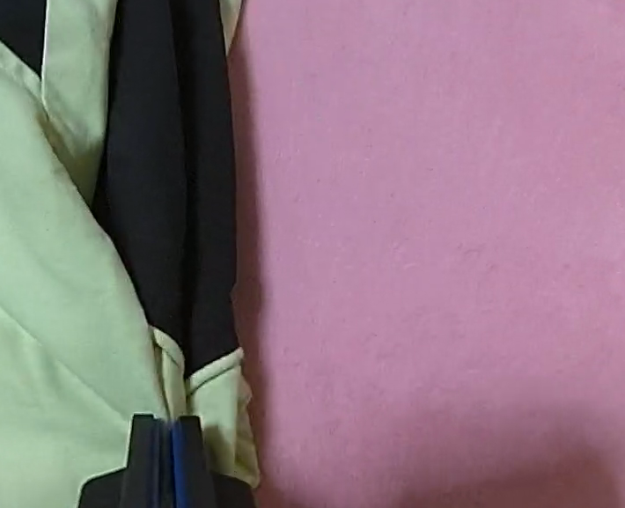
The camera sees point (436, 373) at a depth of 14.7 centimetres.
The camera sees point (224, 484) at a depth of 9.6 centimetres.
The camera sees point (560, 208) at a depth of 16.7 centimetres.
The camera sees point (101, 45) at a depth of 14.6 centimetres.
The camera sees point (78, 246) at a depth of 12.5 centimetres.
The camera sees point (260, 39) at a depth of 20.2 centimetres.
